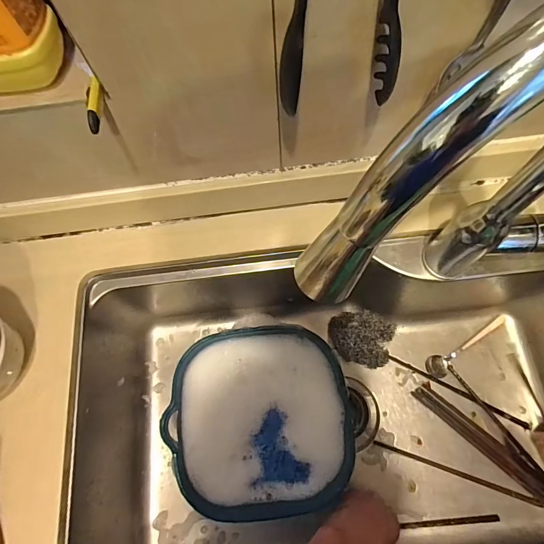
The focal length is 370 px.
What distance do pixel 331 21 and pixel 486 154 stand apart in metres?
0.265

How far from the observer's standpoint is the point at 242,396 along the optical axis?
0.554m

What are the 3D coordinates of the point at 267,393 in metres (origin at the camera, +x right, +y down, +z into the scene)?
(-0.007, 0.185, 0.557)

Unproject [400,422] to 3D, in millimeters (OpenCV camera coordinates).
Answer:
(207, 243, 592)

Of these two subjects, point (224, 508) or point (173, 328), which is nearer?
point (224, 508)

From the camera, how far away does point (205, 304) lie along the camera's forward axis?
664mm

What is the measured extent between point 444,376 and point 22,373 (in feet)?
1.991

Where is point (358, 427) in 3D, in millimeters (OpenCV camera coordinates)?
(143, 257, 606)

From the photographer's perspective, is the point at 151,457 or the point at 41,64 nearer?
the point at 41,64

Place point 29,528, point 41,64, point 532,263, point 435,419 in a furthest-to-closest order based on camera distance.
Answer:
point 435,419 > point 532,263 > point 29,528 > point 41,64

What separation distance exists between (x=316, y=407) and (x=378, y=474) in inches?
5.96

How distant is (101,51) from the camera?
0.925 ft

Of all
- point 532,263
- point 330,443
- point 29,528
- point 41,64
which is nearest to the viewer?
point 41,64

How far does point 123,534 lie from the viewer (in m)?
0.515

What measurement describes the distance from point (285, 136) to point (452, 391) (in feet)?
1.587

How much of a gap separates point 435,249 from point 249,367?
31.6 centimetres

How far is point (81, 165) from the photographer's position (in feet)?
1.390

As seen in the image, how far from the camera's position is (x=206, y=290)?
67.2 cm

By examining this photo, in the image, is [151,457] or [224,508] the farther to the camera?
[151,457]

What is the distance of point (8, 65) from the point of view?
0.955 feet

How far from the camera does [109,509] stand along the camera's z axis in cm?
51.8

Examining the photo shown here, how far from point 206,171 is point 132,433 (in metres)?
0.431

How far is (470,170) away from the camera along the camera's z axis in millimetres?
480
